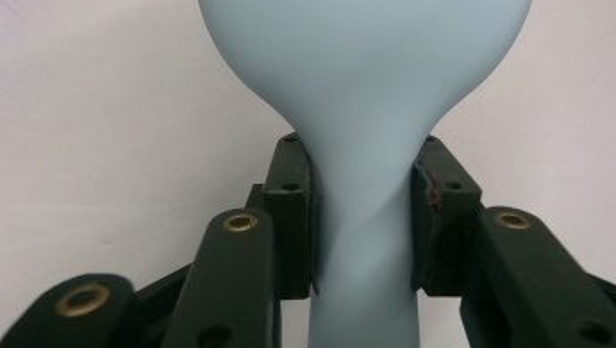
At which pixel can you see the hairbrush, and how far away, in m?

(363, 206), 0.09 metres

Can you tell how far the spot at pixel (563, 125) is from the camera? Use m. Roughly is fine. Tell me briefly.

Looks like 0.19 metres.

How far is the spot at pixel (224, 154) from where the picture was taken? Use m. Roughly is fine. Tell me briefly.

0.16 metres.

